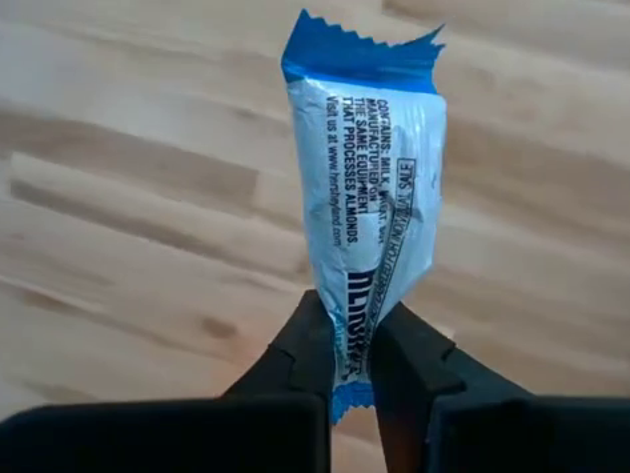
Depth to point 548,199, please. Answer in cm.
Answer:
33.0 centimeters
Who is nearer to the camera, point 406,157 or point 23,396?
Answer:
Point 406,157
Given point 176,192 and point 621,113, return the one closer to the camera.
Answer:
Point 621,113
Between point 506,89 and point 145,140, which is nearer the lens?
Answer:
Point 506,89
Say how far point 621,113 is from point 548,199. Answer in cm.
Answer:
7.6 centimeters
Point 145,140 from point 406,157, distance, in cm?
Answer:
34.0 centimeters
